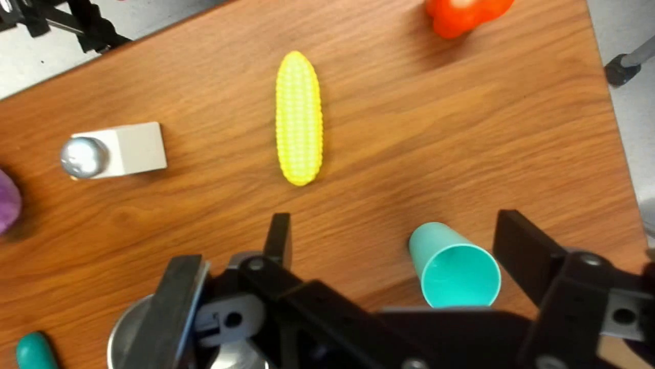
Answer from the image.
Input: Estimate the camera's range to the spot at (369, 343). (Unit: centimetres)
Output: 7.5cm.
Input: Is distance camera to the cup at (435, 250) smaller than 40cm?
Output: Yep.
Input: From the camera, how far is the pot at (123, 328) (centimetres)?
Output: 27.2cm.
